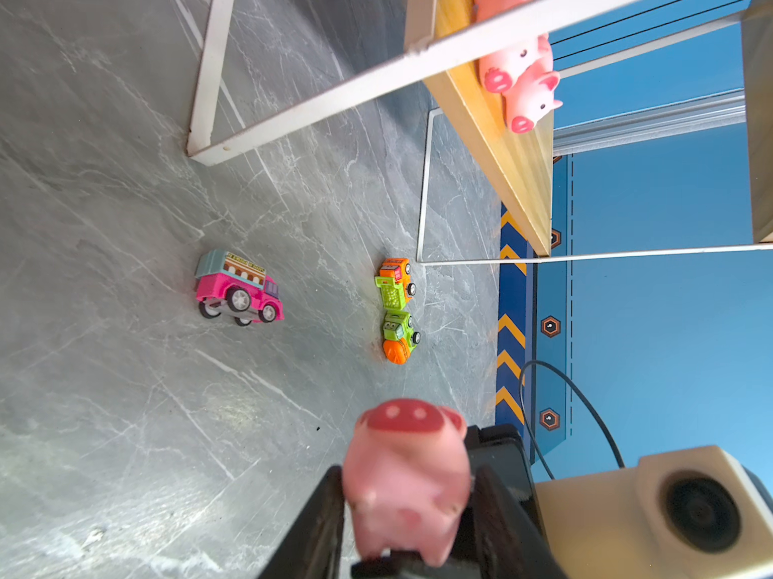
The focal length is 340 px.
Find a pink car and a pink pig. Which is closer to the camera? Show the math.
Pink car: pixel (239, 287), depth ≈ 19.9 cm
Pink pig: pixel (407, 481), depth ≈ 8.1 cm
Comparison: 8.1 < 19.9
Answer: pink pig
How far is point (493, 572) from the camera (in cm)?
7.6
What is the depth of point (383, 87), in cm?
13.4
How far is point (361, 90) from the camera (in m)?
0.137
